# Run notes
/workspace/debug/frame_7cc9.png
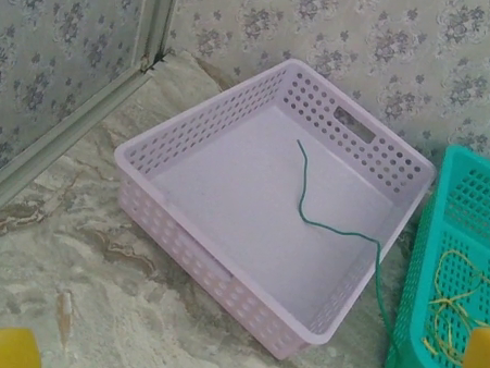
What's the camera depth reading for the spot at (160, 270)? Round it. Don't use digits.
seventeen inches

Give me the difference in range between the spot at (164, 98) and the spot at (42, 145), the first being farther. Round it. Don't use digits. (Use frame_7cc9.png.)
four inches

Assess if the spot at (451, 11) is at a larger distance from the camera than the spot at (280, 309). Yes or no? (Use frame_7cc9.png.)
yes

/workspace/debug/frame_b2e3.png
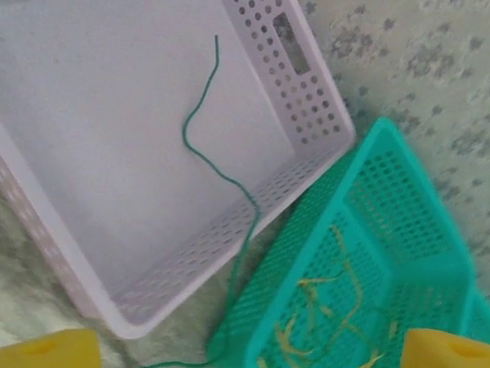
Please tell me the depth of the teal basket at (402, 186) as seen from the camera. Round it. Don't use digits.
twenty-one inches

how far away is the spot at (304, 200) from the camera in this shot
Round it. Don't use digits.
nineteen inches

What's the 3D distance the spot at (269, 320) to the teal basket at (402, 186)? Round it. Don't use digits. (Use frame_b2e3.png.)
twelve inches

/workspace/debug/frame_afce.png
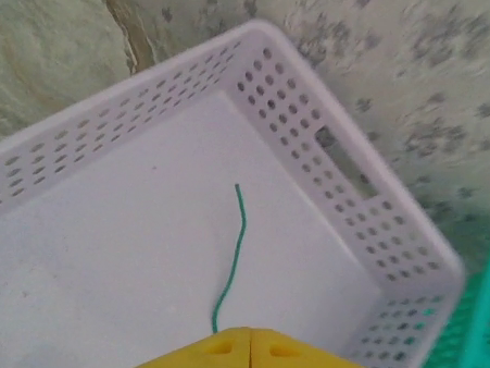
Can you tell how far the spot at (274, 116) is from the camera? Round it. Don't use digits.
fourteen inches

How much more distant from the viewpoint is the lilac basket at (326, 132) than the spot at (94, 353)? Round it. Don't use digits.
three inches

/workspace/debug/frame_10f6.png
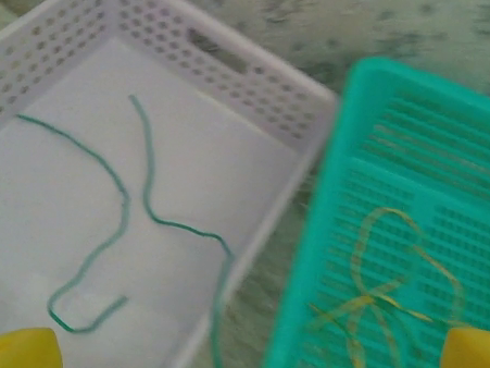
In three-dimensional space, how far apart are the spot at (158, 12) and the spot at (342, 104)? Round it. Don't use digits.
eight inches

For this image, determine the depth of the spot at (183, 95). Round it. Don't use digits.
seventeen inches

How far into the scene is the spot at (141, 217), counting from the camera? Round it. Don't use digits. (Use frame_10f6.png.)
fourteen inches

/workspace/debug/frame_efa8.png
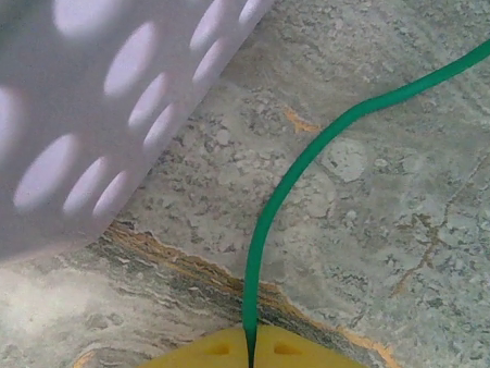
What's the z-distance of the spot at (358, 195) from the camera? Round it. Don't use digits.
four inches

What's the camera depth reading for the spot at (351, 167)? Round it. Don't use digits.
four inches

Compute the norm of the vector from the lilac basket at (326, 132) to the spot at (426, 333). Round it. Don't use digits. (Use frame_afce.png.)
six inches

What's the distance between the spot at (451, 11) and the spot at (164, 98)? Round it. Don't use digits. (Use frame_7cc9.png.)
fifteen inches

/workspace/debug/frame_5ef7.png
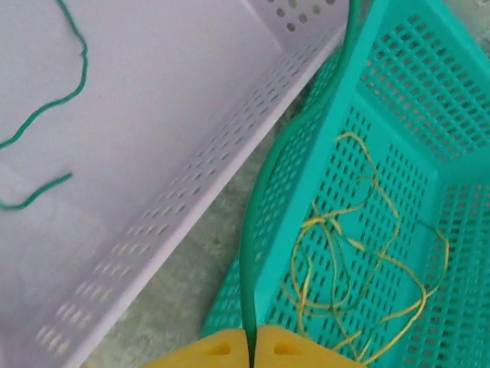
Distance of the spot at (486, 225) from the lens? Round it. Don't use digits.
sixteen inches

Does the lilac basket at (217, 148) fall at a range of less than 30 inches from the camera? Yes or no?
yes

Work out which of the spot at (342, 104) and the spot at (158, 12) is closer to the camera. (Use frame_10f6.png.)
the spot at (342, 104)

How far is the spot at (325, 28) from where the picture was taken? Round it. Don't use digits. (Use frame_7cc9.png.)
twenty-three inches

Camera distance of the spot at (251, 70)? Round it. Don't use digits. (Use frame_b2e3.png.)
twenty inches

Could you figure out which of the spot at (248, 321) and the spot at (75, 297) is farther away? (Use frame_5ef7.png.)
the spot at (75, 297)

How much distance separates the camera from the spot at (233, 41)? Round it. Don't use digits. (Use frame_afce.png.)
twelve inches

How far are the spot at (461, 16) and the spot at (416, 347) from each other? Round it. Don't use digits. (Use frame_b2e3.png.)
seventeen inches

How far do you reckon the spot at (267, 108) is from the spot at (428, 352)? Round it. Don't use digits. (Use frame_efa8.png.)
three inches

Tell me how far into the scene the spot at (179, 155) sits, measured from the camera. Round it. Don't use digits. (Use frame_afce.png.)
thirteen inches

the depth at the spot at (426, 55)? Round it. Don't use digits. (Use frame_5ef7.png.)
fifteen inches

